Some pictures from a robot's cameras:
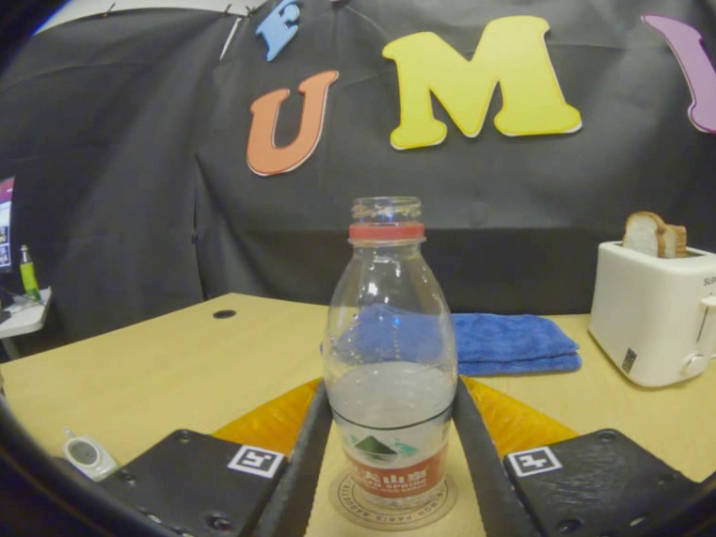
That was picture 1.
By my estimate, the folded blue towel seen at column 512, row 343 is thirty-six centimetres from the camera.
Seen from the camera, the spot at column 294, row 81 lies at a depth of seventy-three centimetres.
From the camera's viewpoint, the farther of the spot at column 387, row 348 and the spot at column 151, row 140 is the spot at column 151, row 140.
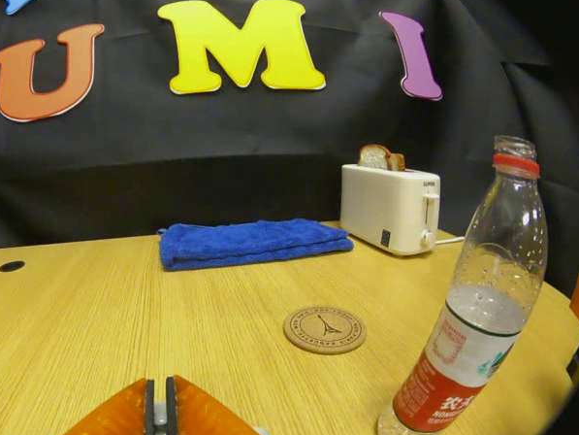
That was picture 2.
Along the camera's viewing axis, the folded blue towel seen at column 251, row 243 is fifty-three centimetres out.
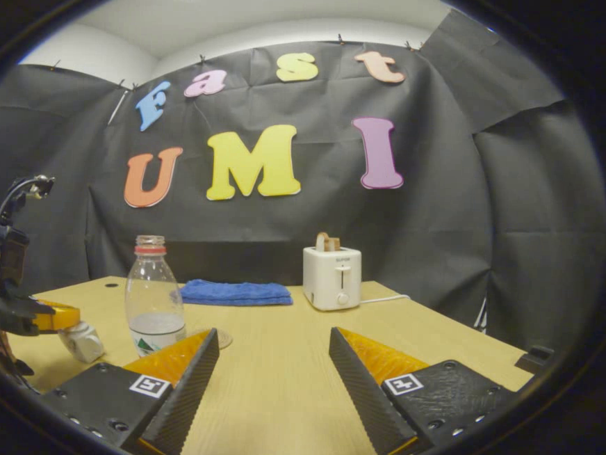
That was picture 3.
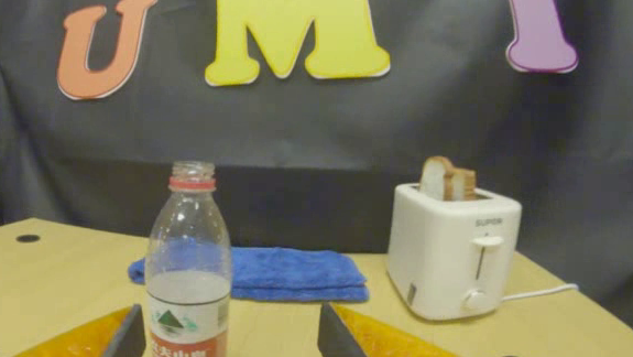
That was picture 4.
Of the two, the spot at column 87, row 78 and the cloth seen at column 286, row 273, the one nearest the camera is the cloth seen at column 286, row 273.
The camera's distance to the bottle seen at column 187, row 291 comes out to twenty-one centimetres.
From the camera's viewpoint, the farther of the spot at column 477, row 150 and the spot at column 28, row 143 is the spot at column 28, row 143.
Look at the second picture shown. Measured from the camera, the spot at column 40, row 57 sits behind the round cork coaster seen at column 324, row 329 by eighteen centimetres.
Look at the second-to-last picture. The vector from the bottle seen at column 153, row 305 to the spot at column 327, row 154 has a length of seventy-seven centimetres.
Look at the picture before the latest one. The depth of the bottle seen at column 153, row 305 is seventeen centimetres.
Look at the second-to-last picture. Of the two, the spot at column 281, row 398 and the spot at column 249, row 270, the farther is the spot at column 249, row 270.
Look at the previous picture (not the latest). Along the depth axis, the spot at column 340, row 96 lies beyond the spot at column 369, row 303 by twenty-two centimetres.
